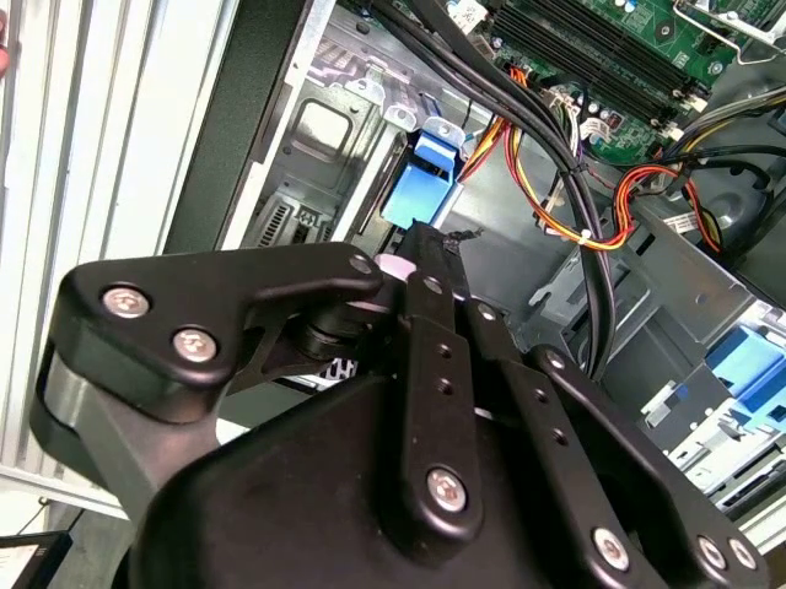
length of the blue bracket at (419, 195) (centimetres)	4.0
breadth of the blue bracket at (419, 195) (centimetres)	2.2
